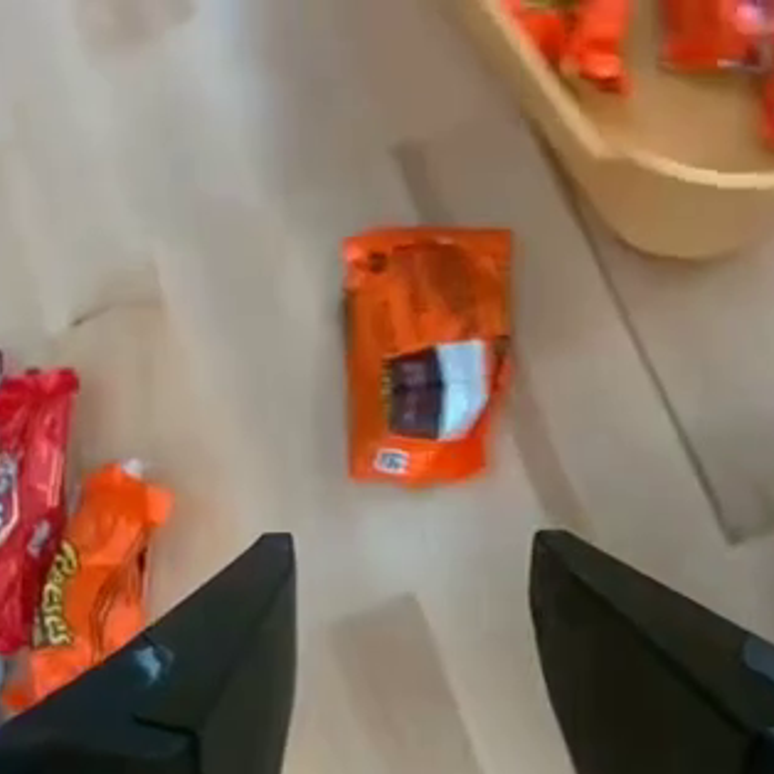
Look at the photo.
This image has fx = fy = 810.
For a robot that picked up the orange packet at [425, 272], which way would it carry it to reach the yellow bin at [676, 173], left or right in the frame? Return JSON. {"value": "right"}
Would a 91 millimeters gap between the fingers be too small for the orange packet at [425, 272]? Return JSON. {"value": false}
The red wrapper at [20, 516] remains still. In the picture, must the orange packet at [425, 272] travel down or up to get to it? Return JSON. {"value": "down"}
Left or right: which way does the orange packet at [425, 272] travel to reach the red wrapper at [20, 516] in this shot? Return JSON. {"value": "left"}
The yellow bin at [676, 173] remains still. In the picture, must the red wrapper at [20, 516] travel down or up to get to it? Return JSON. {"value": "up"}
